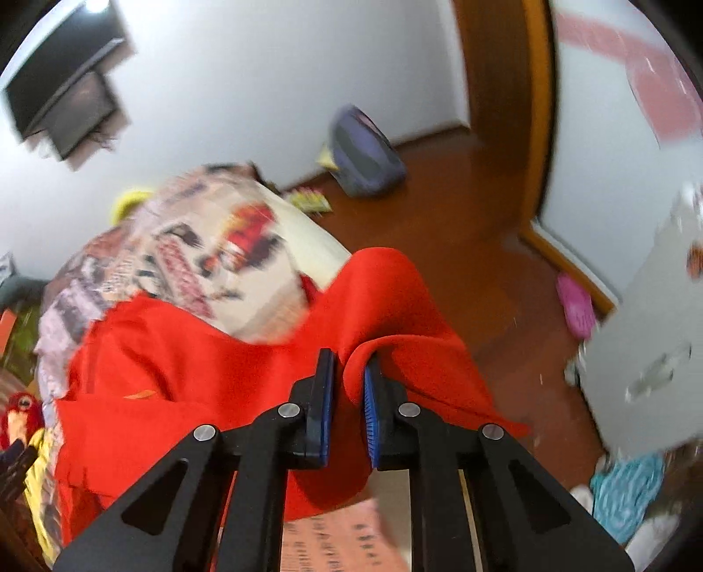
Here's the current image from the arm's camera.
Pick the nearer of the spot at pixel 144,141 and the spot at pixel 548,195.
spot at pixel 548,195

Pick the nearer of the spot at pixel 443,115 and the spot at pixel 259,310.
spot at pixel 259,310

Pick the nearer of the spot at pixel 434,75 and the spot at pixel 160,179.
spot at pixel 160,179

